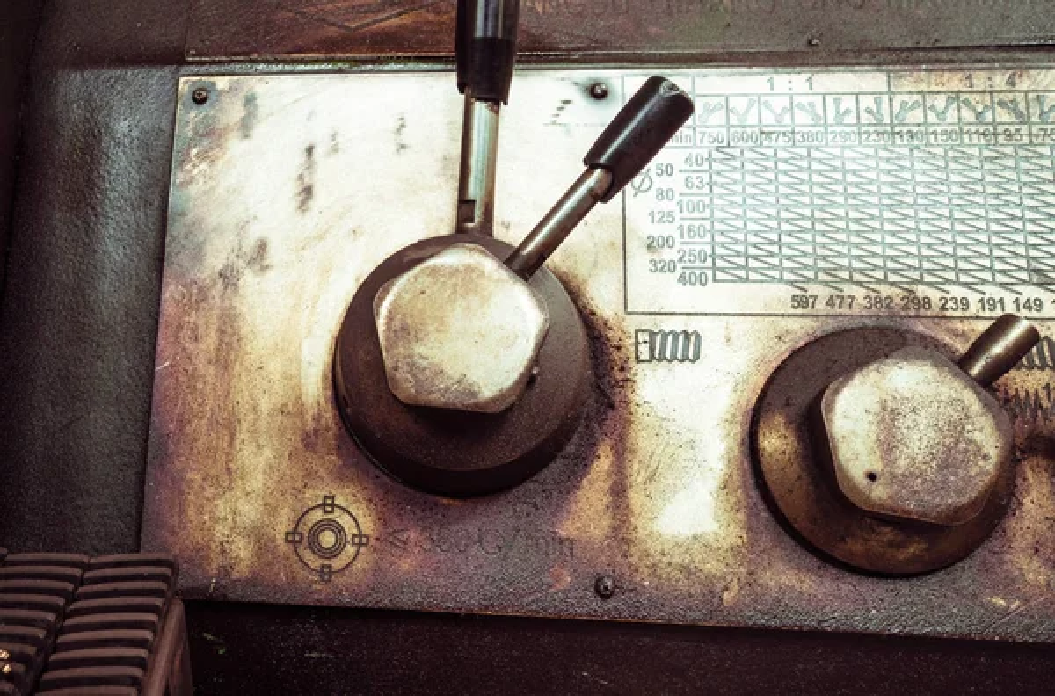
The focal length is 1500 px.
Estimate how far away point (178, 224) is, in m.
0.624
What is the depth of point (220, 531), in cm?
59.0
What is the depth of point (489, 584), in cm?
58.1
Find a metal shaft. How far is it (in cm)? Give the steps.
Location: (477, 167)
Opposite edges: (475, 232), (480, 101)
Apparent size = sqrt((480 - 475)**2 + (232 - 101)**2) = 131 px
Actual size ~ 5.2 cm
Depth = focal length * actual size / apparent size = 1500 * 5.2 / 131 = 59.5 cm
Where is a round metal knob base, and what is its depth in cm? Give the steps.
Location: (814, 477)
Opposite edges: (783, 364), (920, 572)
Apparent size = sqrt((920 - 783)**2 + (572 - 364)**2) = 249 px
Actual size ~ 9.4 cm
Depth = focal length * actual size / apparent size = 1500 * 9.4 / 249 = 56.6 cm
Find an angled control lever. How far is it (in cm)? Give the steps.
Location: (505, 289)
Opposite edges: (400, 398), (677, 88)
Apparent size = sqrt((677 - 400)**2 + (398 - 88)**2) = 416 px
Actual size ~ 14.7 cm
Depth = focal length * actual size / apparent size = 1500 * 14.7 / 416 = 53.0 cm
